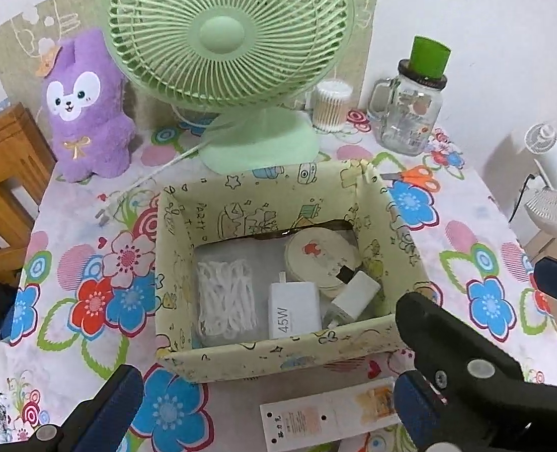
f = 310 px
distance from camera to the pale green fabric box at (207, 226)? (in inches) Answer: 11.7
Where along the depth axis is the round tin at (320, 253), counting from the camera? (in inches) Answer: 12.3
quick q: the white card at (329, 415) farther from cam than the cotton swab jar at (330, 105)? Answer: no
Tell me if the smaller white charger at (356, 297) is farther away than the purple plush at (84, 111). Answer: no
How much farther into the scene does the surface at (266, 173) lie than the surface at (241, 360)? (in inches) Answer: 3.2
